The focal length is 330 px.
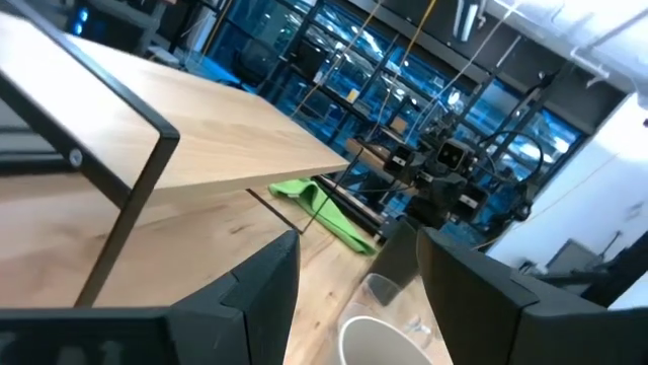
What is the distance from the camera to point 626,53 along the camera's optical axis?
3469 mm

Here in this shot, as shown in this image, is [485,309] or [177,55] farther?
[177,55]

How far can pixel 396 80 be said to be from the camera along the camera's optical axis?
14.820ft

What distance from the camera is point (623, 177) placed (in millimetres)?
4299

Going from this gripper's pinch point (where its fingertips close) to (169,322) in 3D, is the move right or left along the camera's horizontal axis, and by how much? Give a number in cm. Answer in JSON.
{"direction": "left", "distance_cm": 2.7}

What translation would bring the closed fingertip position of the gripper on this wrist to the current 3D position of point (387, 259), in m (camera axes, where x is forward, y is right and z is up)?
(0.404, 0.084, -0.095)

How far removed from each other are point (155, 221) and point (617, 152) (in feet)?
18.624

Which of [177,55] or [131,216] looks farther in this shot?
[177,55]

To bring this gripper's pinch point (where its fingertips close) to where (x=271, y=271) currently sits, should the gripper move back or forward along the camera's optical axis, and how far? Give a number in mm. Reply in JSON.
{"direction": "back", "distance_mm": 36}

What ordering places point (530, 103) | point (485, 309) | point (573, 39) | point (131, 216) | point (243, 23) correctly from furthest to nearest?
point (243, 23), point (530, 103), point (573, 39), point (131, 216), point (485, 309)

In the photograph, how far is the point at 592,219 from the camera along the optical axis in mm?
4510

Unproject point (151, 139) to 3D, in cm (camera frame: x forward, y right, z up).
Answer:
(19.4, -10.4, 2.8)

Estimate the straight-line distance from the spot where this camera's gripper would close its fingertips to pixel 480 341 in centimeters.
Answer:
4.8

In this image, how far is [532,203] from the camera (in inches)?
73.51

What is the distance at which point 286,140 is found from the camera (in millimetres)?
399

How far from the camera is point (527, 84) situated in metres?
4.328

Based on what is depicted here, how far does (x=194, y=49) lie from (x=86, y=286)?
16.334 feet

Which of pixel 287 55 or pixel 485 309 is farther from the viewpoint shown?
pixel 287 55

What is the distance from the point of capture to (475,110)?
14.735ft

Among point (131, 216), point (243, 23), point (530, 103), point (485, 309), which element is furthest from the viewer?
point (243, 23)

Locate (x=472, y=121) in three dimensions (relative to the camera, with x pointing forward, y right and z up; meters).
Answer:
(4.517, 2.007, 0.894)

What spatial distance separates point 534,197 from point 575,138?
10.958 ft

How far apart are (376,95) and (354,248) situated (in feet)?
13.807

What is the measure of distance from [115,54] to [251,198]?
1.051ft

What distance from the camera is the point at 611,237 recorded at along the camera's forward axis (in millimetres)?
4473

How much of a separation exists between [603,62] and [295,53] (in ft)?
12.301

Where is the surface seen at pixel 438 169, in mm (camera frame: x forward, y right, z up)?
(596, 203, 29)
